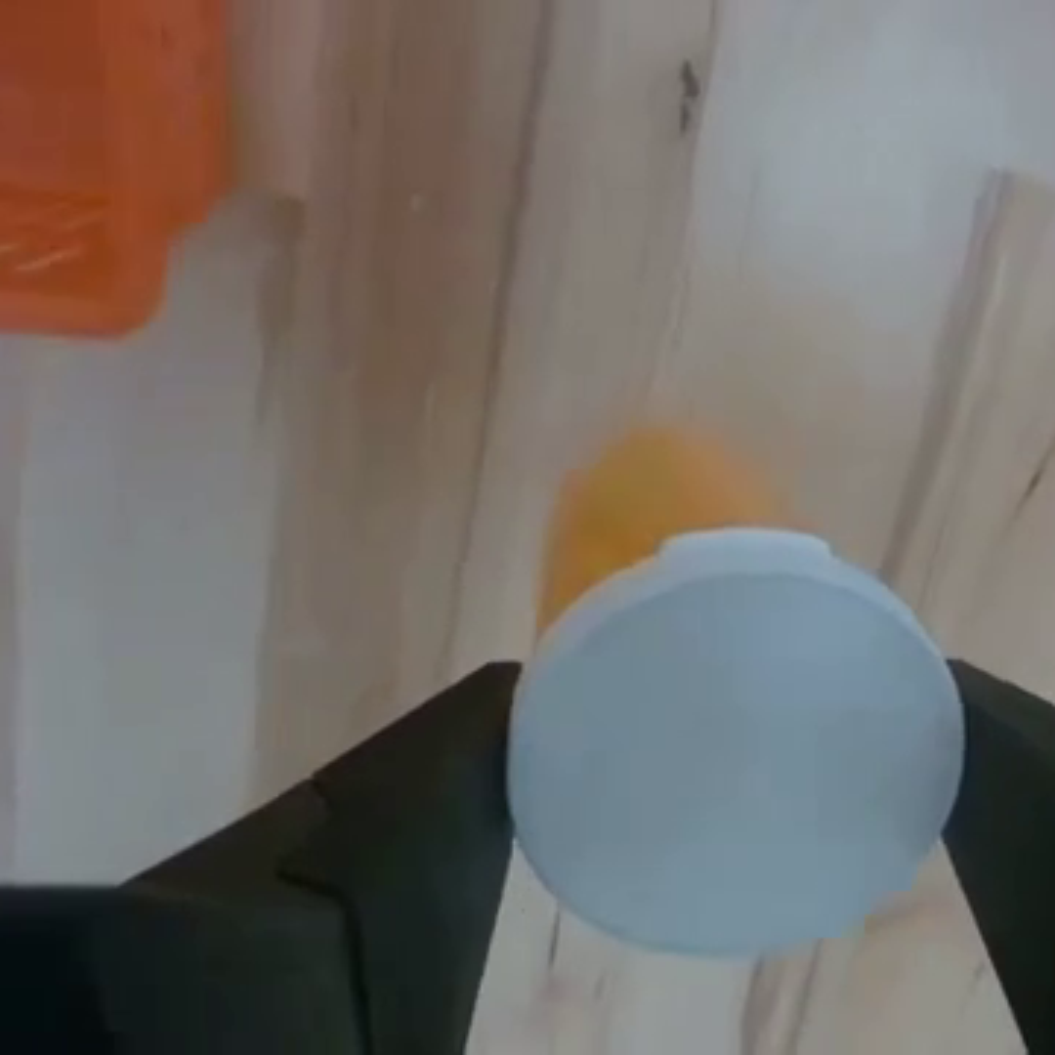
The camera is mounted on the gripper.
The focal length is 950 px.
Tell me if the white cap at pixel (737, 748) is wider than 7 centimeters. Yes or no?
No.
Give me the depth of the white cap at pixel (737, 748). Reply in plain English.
The distance between the lens and the white cap at pixel (737, 748) is 8.9 centimeters.
